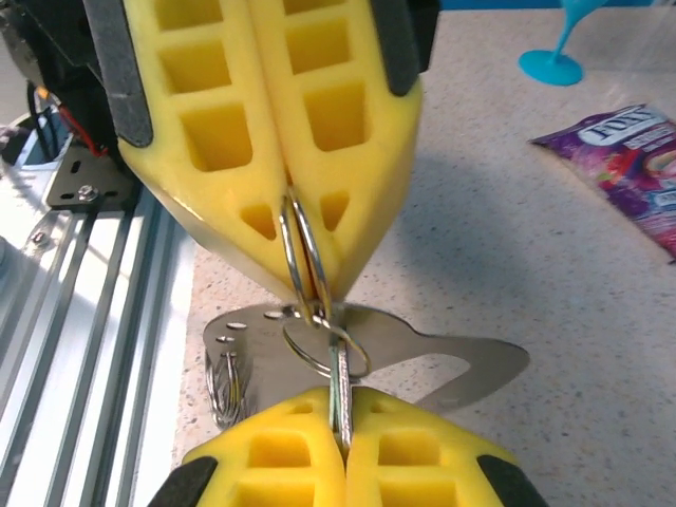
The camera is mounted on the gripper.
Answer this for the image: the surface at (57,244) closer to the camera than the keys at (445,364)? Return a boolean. False
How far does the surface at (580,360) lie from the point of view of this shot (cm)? 27.8 cm or so.
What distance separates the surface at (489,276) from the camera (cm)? Roughly 31.5 cm from the viewpoint.
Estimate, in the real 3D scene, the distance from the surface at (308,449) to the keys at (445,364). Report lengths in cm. Estimated: 22.2 cm.
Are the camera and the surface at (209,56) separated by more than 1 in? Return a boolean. True
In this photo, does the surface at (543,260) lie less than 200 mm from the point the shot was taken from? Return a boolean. False
